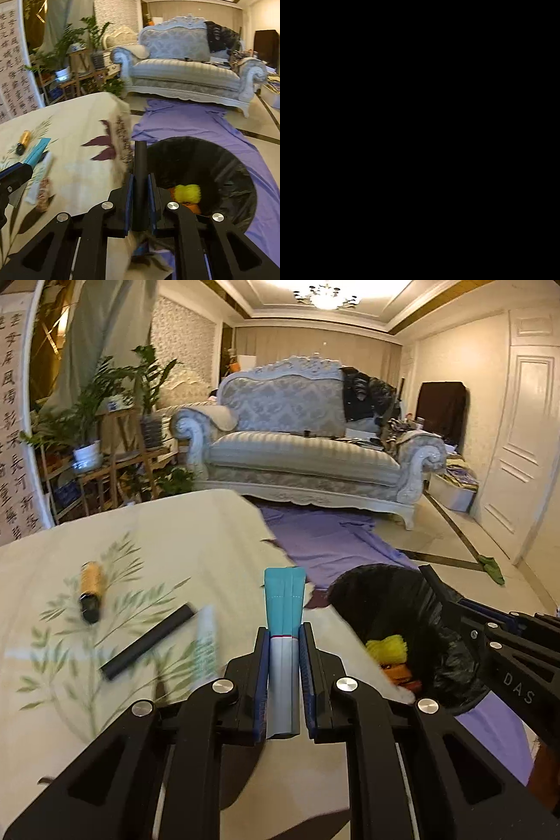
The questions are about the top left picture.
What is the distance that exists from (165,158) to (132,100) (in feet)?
5.137

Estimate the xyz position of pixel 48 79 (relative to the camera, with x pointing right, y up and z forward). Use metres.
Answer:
(-1.020, 0.682, 1.287)

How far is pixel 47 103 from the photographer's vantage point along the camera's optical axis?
50.91 inches

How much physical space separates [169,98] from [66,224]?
1.832 m

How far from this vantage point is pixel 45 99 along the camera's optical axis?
1.248 metres

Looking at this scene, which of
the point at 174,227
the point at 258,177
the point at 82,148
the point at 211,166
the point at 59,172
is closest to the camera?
the point at 174,227

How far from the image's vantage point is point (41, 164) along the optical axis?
0.728ft

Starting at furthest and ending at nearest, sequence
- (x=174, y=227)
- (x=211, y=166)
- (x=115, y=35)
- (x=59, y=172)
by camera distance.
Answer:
1. (x=115, y=35)
2. (x=211, y=166)
3. (x=59, y=172)
4. (x=174, y=227)

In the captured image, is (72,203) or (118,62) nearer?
(72,203)

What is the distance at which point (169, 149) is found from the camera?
0.356m

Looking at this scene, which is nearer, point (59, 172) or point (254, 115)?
point (59, 172)

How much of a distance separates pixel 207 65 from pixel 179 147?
1.410 meters

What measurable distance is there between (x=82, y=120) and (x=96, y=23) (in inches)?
60.06

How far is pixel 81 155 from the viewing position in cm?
23.1

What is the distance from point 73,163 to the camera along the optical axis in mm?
218

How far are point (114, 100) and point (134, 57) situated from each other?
4.871 ft

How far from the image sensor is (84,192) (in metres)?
0.178

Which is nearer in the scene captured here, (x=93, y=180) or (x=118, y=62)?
(x=93, y=180)

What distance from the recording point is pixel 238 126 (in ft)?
4.141

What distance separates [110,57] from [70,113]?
64.36 inches

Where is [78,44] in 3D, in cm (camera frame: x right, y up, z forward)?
(-61.9, 96.4, 113.5)

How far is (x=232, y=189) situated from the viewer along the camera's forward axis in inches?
9.84

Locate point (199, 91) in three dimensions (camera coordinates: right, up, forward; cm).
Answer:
(66.5, 54.9, 148.1)
